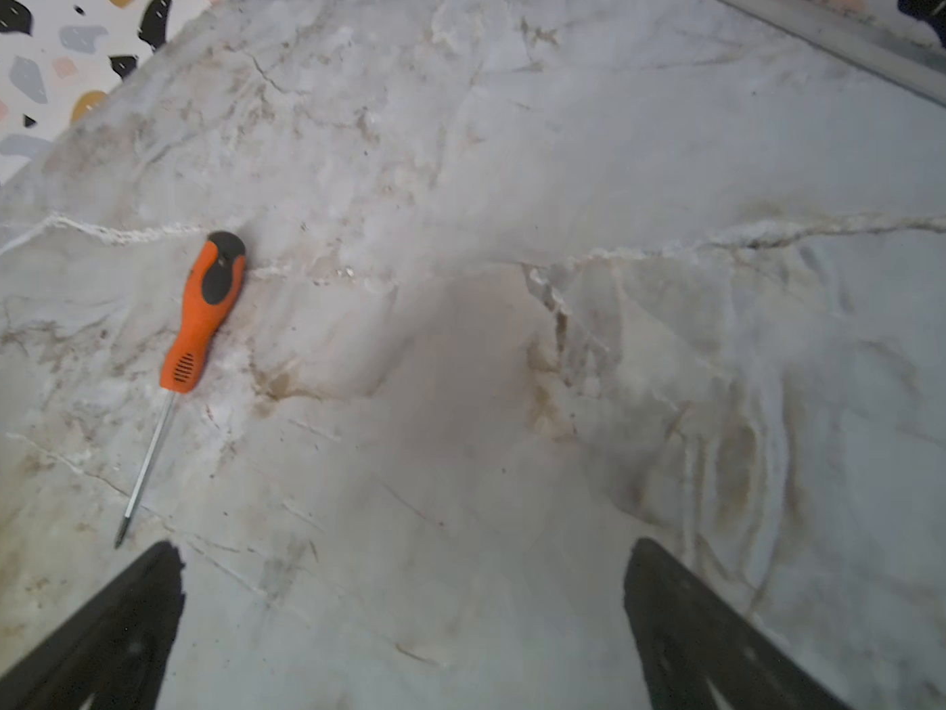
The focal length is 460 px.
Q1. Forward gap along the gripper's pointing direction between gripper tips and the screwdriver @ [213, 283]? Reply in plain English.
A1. Along where the gripper points, the separation between its tips and the screwdriver @ [213, 283] is 6.3 in.

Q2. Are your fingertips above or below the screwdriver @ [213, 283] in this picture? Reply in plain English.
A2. The fingertips appear below the screwdriver @ [213, 283] in the picture.

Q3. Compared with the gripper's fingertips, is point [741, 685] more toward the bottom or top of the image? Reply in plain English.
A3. Point [741, 685] is nearer the bottom of the image than the gripper's fingertips.

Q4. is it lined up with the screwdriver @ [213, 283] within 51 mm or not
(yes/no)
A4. No.

